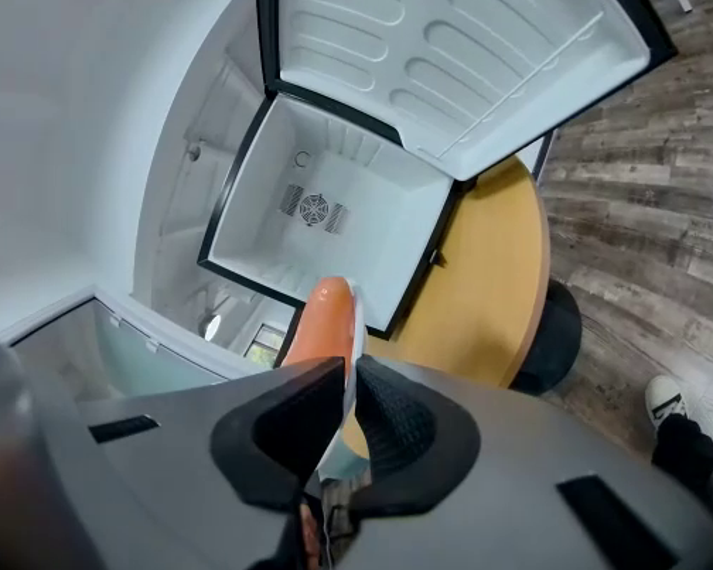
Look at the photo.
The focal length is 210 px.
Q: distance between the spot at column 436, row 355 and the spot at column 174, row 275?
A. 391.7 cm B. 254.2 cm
A

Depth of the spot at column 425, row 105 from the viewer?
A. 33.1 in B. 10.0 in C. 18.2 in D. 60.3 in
B

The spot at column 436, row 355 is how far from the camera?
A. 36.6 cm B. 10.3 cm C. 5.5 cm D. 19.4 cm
A

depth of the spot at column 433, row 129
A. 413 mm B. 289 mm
B

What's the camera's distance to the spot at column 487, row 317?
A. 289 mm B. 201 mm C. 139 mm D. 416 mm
A

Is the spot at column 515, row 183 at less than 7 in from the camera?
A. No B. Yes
A

